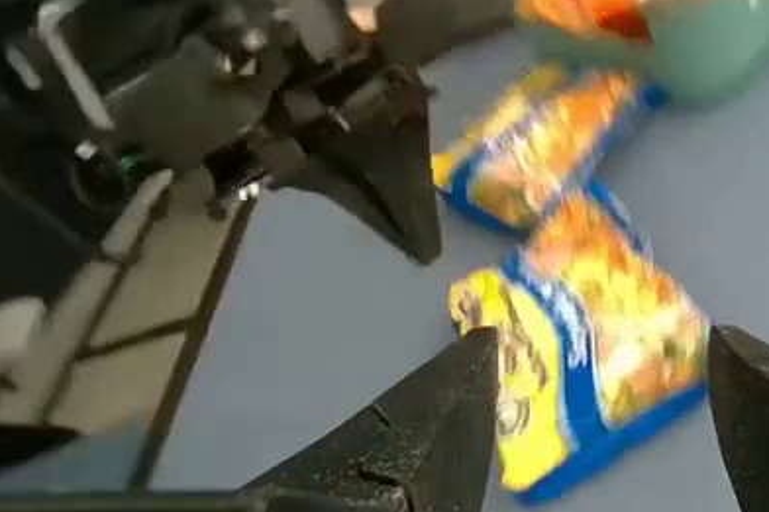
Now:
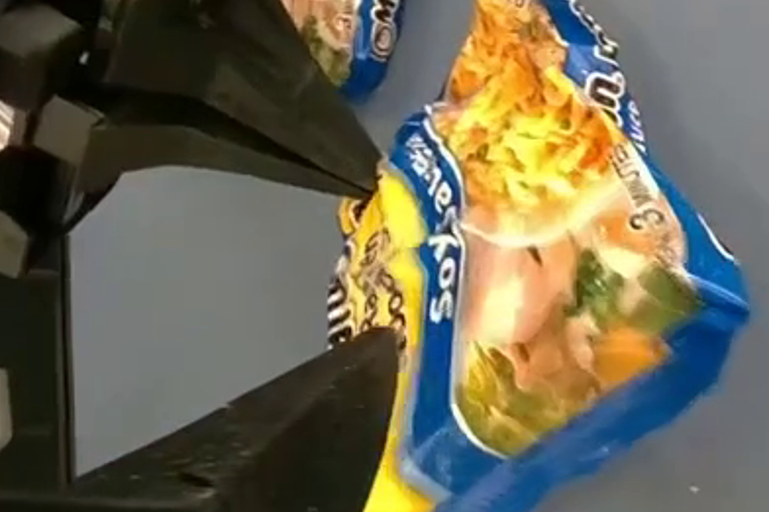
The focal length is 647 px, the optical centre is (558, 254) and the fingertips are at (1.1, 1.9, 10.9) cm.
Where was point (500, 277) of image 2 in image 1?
[621, 346]
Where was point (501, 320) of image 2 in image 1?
[625, 364]
